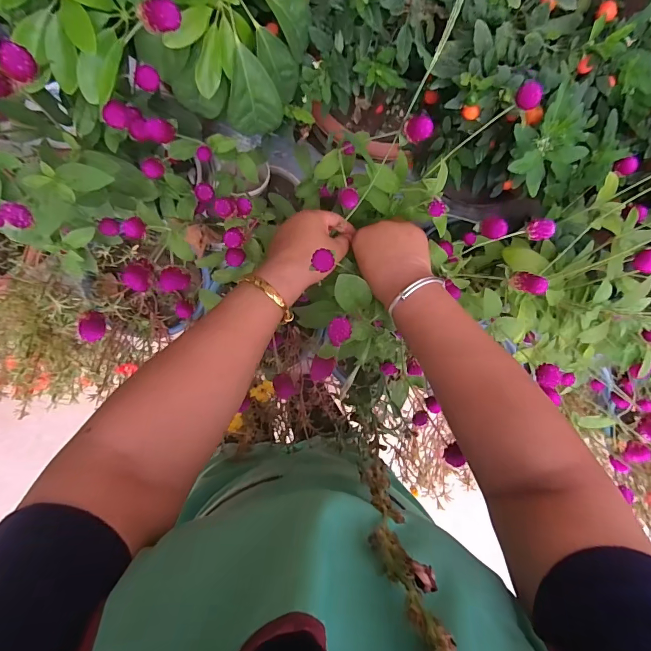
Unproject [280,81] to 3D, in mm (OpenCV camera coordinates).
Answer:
(-47, -260, 397)

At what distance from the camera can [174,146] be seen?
0.421 metres

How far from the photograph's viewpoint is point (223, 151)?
434mm

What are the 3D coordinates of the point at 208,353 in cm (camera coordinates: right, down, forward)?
(-8.9, 2.0, 30.1)

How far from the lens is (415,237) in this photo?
0.390m

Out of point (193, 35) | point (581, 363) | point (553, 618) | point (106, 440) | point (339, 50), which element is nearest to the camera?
point (553, 618)

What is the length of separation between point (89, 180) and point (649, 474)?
106.4 cm

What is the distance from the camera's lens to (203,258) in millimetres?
507

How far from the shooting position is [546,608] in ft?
0.668

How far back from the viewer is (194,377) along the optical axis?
0.951ft

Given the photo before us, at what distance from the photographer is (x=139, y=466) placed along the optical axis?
25.1 cm

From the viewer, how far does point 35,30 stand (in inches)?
12.54

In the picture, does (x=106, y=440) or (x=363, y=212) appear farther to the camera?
(x=363, y=212)

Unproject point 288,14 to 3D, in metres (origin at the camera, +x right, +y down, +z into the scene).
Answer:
(-0.033, -0.287, 0.343)

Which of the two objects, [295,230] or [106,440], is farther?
[295,230]

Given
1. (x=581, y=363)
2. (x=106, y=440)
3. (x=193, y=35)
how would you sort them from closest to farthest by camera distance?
(x=106, y=440) → (x=193, y=35) → (x=581, y=363)

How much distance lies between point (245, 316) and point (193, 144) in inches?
9.10

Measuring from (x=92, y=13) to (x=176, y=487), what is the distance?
37.8 cm

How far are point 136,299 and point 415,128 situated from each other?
1.770 feet

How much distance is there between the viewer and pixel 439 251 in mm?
404

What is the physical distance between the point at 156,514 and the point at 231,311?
15.1 centimetres

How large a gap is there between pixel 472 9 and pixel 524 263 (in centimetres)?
28.6
